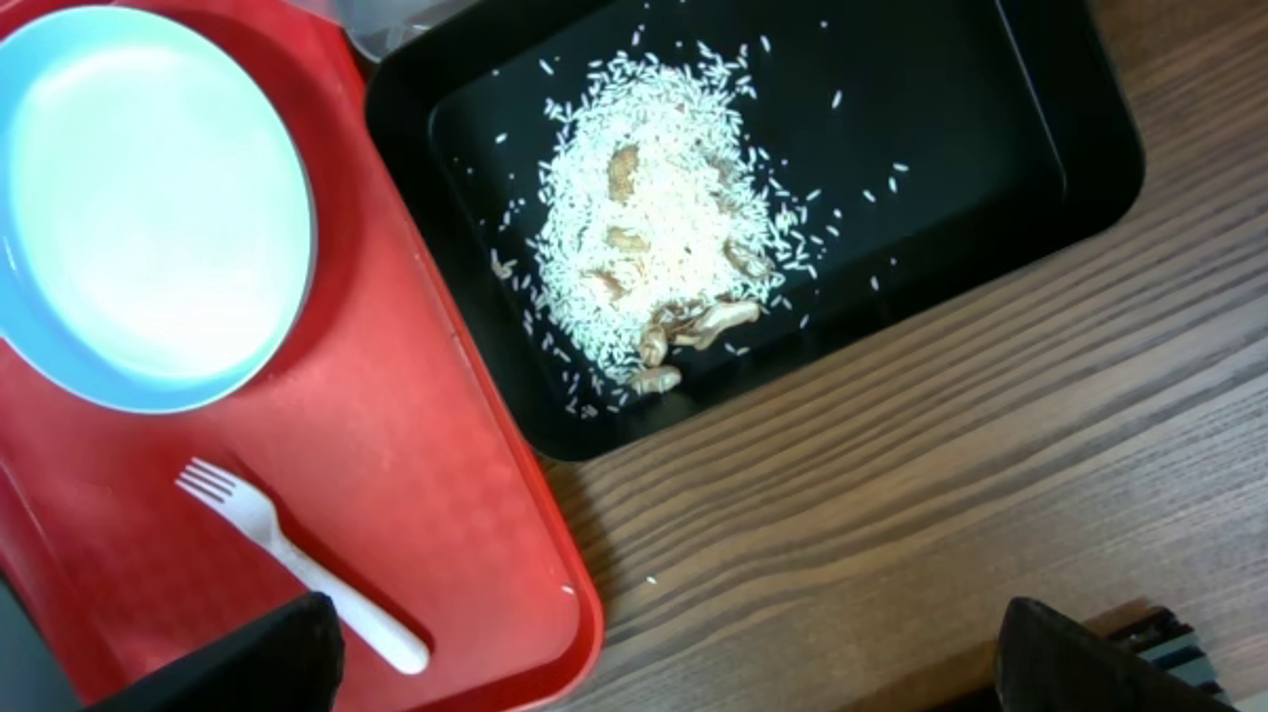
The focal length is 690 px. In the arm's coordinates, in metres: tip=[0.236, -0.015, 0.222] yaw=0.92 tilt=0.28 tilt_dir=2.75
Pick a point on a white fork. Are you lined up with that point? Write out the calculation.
White fork: at (213, 485)
Going straight down, the gripper lands at: (706, 378)
Error right in the image: about -0.257 m
Error up in the image: about -0.064 m
Image right, in the arm's axes = (cos(yaw), sin(yaw)) = (cos(0.92), sin(0.92)) = (0.606, 0.796)
Image up, in the arm's axes = (-sin(yaw), cos(yaw)) = (-0.796, 0.606)
Move = error right * image right + error up * image up = -0.257 * (0.606, 0.796) + (-0.064) * (-0.796, 0.606) = (-0.105, -0.243) m
Target = tip + move = (0.236, -0.015) + (-0.105, -0.243) = (0.131, -0.258) m
Distance to move = sqrt((-0.105)^2 + (-0.243)^2) = 0.265 m
Lined up (within 0.02 m)? 0.265 >= 0.02, so no
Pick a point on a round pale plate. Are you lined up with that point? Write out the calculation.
Round pale plate: at (156, 203)
Going straight down, the gripper lands at: (706, 378)
Error right in the image: about -0.270 m
Error up in the image: about 0.080 m
Image right, in the arm's axes = (cos(yaw), sin(yaw)) = (cos(0.92), sin(0.92)) = (0.606, 0.796)
Image up, in the arm's axes = (-sin(yaw), cos(yaw)) = (-0.796, 0.606)
Move = error right * image right + error up * image up = -0.270 * (0.606, 0.796) + 0.080 * (-0.796, 0.606) = (-0.227, -0.166) m
Target = tip + move = (0.236, -0.015) + (-0.227, -0.166) = (0.009, -0.181) m
Distance to move = sqrt((-0.227)^2 + (-0.166)^2) = 0.281 m
Lined up (within 0.02 m)? 0.281 >= 0.02, so no
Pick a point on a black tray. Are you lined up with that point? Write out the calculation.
Black tray: at (976, 83)
Going straight down, the gripper lands at: (706, 378)
Error right in the image: about 0.112 m
Error up in the image: about 0.128 m
Image right, in the arm's axes = (cos(yaw), sin(yaw)) = (cos(0.92), sin(0.92)) = (0.606, 0.796)
Image up, in the arm's axes = (-sin(yaw), cos(yaw)) = (-0.796, 0.606)
Move = error right * image right + error up * image up = 0.112 * (0.606, 0.796) + 0.128 * (-0.796, 0.606) = (-0.034, 0.167) m
Target = tip + move = (0.236, -0.015) + (-0.034, 0.167) = (0.202, 0.152) m
Distance to move = sqrt((-0.034)^2 + 0.167^2) = 0.170 m
Lined up (within 0.02 m)? 0.170 >= 0.02, so no
